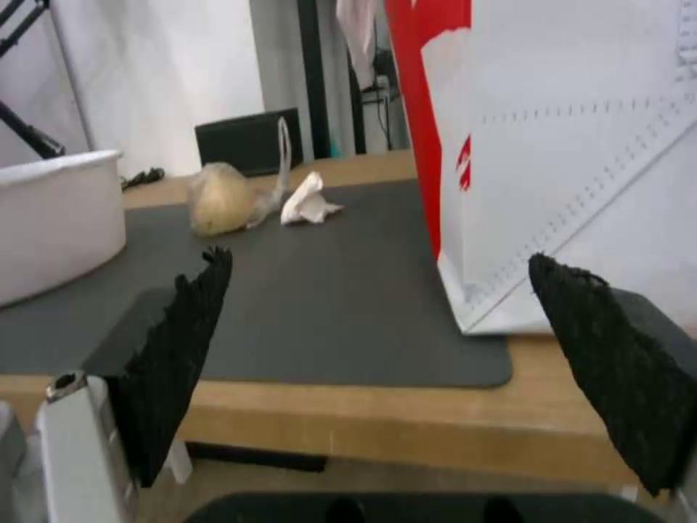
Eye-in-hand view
**How far from the camera would you say the surface at (263, 261) is (mm)? A rough figure will do. Digits only.**
349

**How far from the camera would you say the surface at (226, 347) is (mm)? A rough figure will do. Digits only.**
246

**How far from the camera would you say the surface at (504, 226) is (mm)? A rough figure will do. Digits only.**
196

**How far from the camera would you say the surface at (678, 141) is (mm)? A rough figure will do. Digits only.**
161

